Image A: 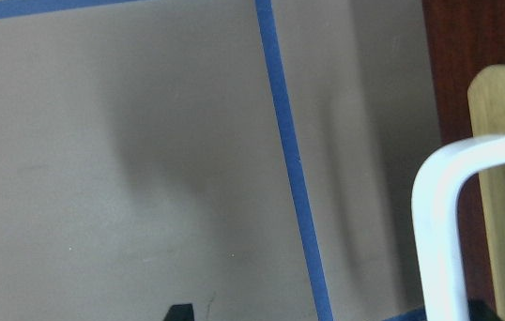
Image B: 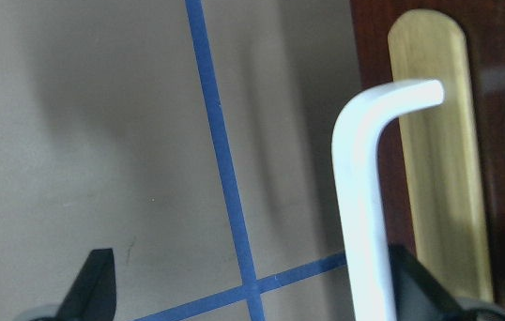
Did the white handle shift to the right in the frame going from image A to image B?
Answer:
no
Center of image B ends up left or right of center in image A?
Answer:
right
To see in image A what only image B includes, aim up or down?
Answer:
down
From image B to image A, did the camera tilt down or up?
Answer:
up
